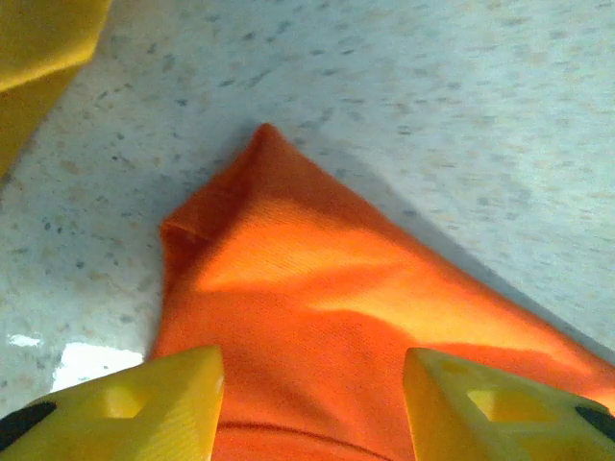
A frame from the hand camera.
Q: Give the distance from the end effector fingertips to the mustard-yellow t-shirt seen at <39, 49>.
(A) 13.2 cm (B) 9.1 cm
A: (B) 9.1 cm
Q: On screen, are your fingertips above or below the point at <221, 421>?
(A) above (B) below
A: (A) above
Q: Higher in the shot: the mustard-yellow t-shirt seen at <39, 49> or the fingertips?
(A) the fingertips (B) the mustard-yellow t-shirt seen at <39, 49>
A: (B) the mustard-yellow t-shirt seen at <39, 49>
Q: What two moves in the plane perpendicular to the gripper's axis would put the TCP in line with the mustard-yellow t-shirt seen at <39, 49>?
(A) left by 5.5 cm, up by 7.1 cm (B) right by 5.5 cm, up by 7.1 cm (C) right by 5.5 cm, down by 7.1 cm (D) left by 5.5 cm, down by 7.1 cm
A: (A) left by 5.5 cm, up by 7.1 cm
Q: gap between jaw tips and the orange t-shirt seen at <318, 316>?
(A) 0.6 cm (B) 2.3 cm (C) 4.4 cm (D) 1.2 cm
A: (C) 4.4 cm
